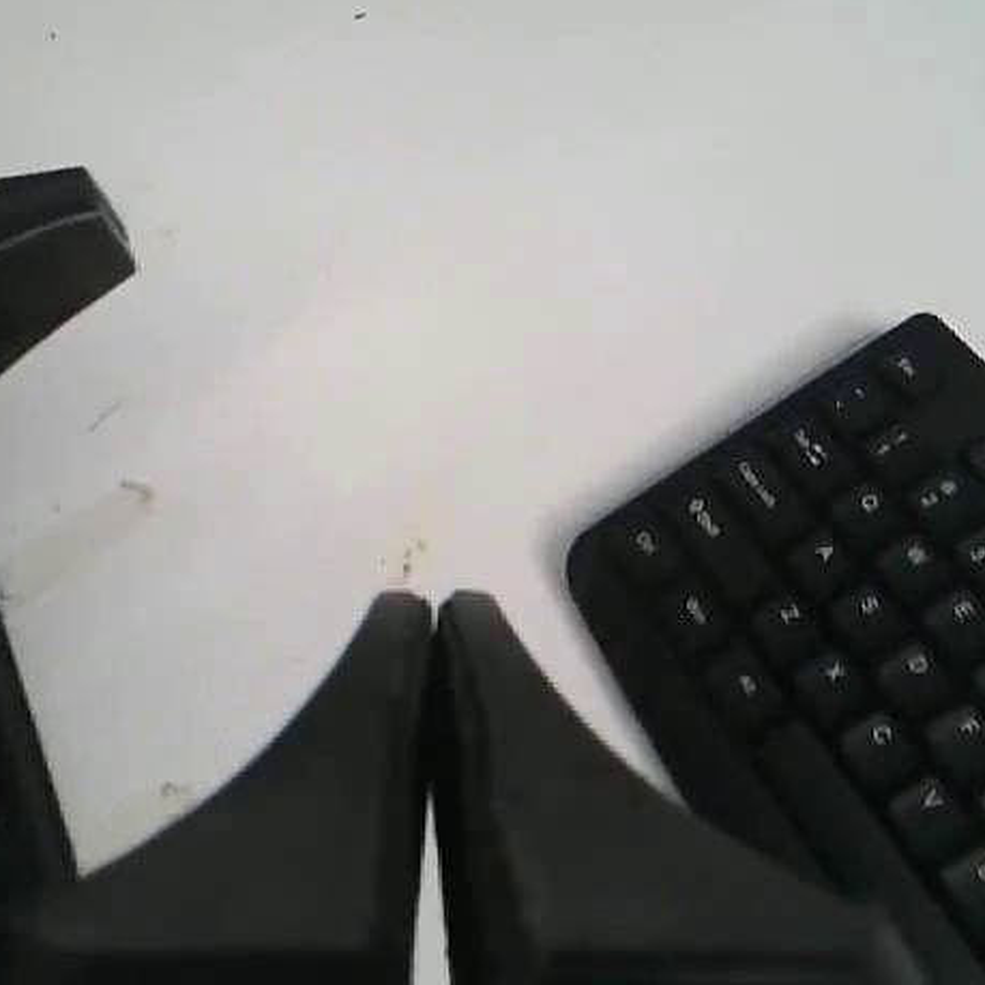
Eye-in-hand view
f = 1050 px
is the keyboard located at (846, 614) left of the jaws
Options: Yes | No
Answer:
No
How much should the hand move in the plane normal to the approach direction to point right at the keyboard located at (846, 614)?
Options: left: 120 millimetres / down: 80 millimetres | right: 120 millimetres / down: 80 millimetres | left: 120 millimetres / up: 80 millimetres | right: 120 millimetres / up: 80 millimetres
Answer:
right: 120 millimetres / down: 80 millimetres
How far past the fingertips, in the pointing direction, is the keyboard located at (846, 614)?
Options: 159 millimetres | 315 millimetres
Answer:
159 millimetres
